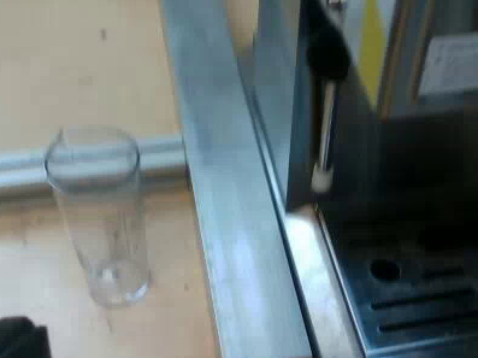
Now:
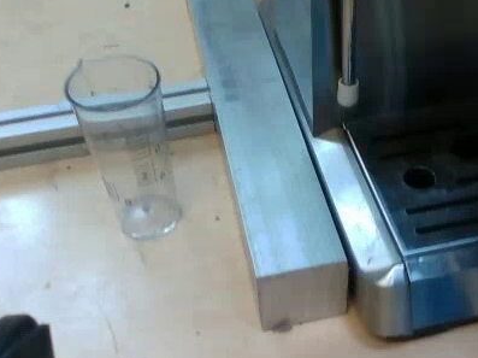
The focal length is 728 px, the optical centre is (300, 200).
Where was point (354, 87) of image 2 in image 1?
[329, 175]
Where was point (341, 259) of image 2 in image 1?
[306, 354]
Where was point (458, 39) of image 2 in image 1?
[431, 136]
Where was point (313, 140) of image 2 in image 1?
[285, 217]
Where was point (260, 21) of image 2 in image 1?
[239, 78]
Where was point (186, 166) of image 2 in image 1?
[157, 225]
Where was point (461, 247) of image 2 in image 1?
[421, 349]
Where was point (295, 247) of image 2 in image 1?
[263, 338]
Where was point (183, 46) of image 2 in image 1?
[159, 88]
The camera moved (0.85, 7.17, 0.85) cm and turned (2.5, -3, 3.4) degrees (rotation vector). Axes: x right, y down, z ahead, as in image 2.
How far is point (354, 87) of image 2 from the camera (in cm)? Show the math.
In image 1: (329, 175)
Lens distortion: small
Corrected for the turn = (329, 175) rotated by (-2.5, 3, -3.4) degrees = (367, 204)
Shift in y = 204 - 87 = 117 px
Pixels from centre = 204 - 200 = 4 px
Depth = (focal length · move down - pixels from centre · move ahead) / shift = (728 · 7.17 - 4 · 0.85) / 117 = (5219.76 - 3.4) / 117 = 5216.36 / 117 = 44.6 cm
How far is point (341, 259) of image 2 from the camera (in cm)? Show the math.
In image 1: (306, 354)
Lens distortion: small
Corrected for the turn = (306, 354) rotated by (-2.5, 3, -3.4) degrees = (355, 386)
Shift in y = 386 - 259 = 127 px
Pixels from centre = 386 - 200 = 186 px
Depth = (focal length · move down - pixels from centre · move ahead) / shift = (728 · 7.17 - 186 · 0.85) / 127 = (5219.76 - 158.1) / 127 = 5061.66 / 127 = 39.9 cm
